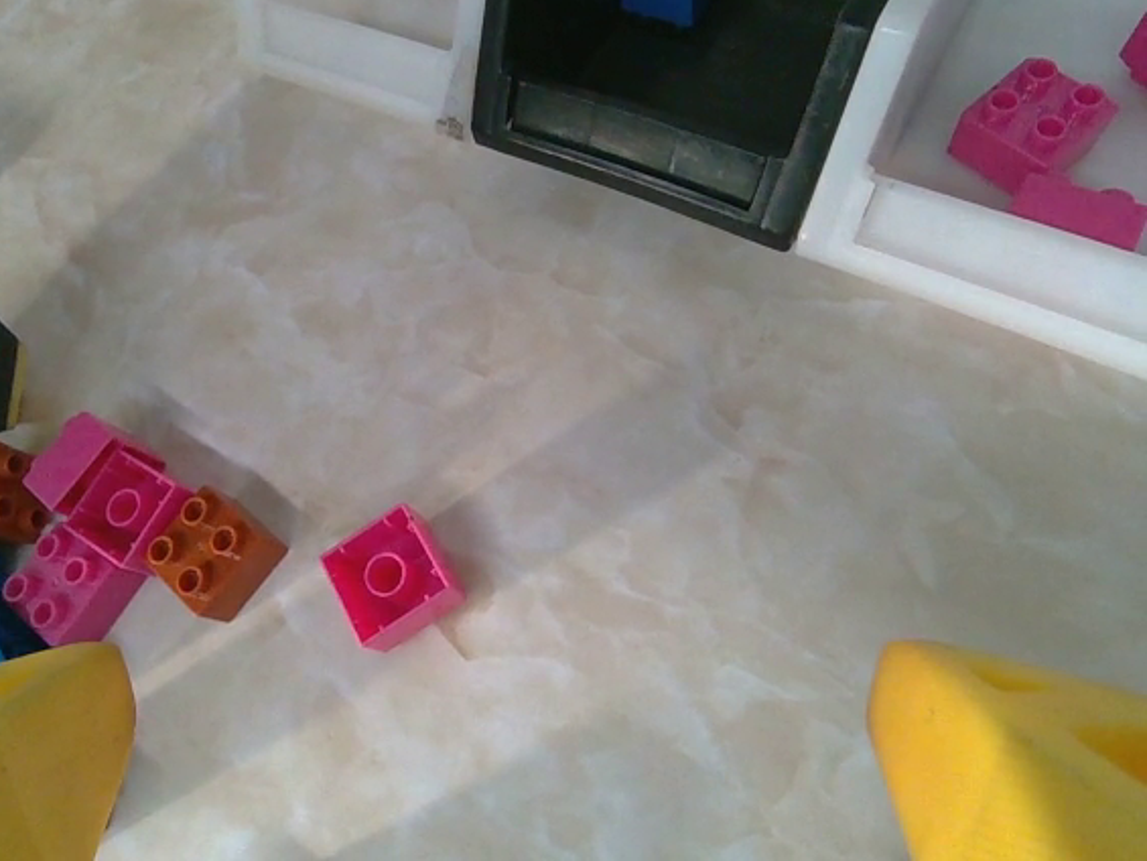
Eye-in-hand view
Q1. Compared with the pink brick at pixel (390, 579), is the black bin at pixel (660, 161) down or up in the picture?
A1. up

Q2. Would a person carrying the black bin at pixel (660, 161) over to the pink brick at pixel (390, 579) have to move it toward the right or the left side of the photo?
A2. left

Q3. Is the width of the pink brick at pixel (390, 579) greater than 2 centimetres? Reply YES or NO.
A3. YES

